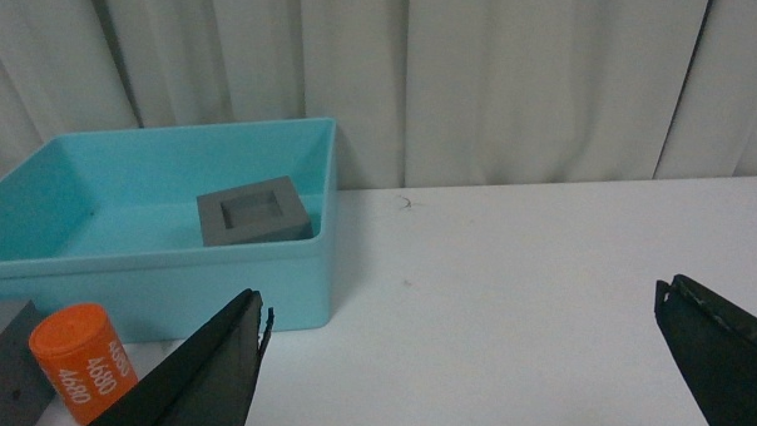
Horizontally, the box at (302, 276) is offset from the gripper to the left.
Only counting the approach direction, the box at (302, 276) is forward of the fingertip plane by 23.1 cm.
